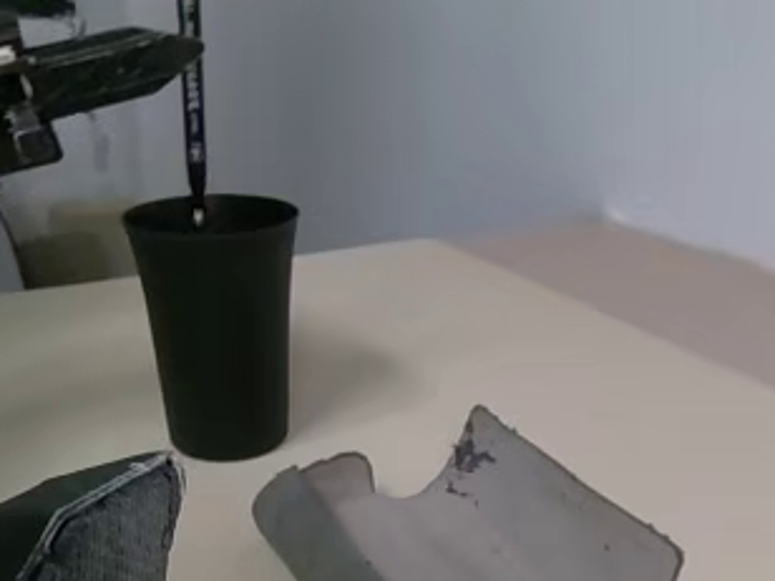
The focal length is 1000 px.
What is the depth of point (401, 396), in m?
0.557
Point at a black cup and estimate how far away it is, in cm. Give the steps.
Pixel: (222, 391)
Edge pixels: (211, 197), (211, 459)
Size in the image = 459 - 197 = 262 px
Actual size ~ 12.9 cm
Distance = focal length * actual size / size in the image = 1000 * 12.9 / 262 = 49.2 cm
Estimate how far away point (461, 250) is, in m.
0.833
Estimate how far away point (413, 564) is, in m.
0.399
